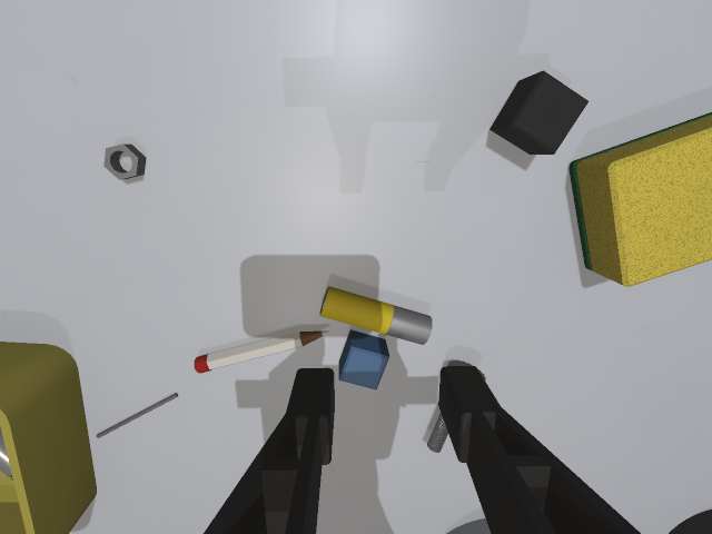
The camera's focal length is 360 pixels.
| extra camera distance the pencil near x=255, y=350 compared to the sponge near x=646, y=204 | 4.2cm |
| extra camera distance the battery near x=376, y=316 compared to the block near x=539, y=114 | 3.8cm |
| measured depth of the nut near x=115, y=161 | 19.0cm |
| depth reading for the point at x=416, y=471 | 26.5cm |
| line length the nut near x=115, y=161 to the cube near x=363, y=359 | 17.1cm |
